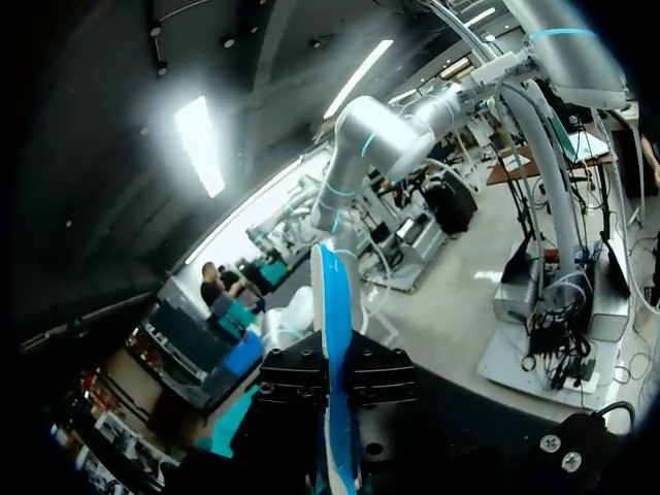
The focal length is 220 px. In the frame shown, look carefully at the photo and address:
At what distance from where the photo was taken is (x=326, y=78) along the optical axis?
9.463 ft

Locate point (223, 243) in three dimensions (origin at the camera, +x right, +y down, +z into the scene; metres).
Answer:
(-2.600, -0.226, 4.530)

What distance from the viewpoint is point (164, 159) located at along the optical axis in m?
2.010

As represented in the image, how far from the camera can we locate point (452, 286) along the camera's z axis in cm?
154.9

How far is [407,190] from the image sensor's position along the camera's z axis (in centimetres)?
218.1

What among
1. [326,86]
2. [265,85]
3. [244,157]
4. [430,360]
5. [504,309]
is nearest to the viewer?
[504,309]

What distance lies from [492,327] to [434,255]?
1.121 metres

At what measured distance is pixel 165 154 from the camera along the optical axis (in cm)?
194.8

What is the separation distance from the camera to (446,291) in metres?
1.568

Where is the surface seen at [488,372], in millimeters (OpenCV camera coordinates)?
(758, 595, 772)

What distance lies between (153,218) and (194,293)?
2.132 m

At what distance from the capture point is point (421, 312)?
62.61 inches

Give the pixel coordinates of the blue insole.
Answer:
(332, 299)

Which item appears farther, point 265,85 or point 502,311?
point 265,85

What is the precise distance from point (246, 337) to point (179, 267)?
4.137m

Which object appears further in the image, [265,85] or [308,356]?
[265,85]

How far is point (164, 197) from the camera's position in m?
2.701

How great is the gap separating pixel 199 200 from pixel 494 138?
5.678m
